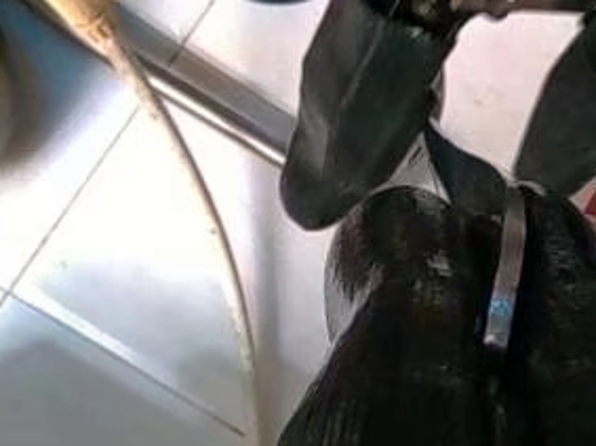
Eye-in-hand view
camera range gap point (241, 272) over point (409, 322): 490 mm
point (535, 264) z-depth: 75 mm
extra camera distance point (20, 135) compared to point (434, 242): 491 mm
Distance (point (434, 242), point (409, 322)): 13 mm
